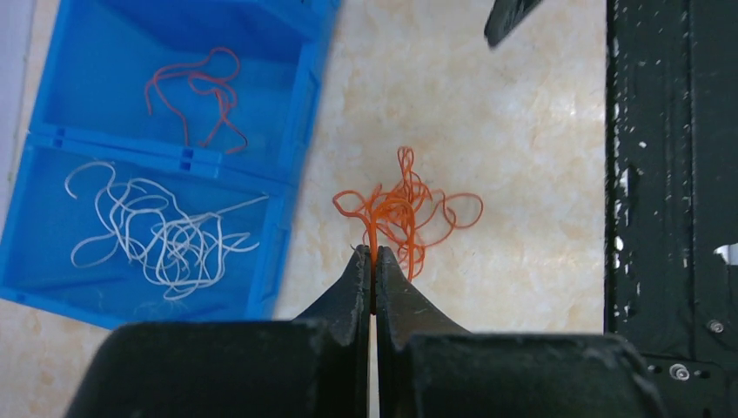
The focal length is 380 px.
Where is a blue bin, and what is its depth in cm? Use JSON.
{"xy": [103, 295], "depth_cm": 36.2}
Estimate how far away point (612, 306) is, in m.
0.34
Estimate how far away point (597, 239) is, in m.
0.35
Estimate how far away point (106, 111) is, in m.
0.40
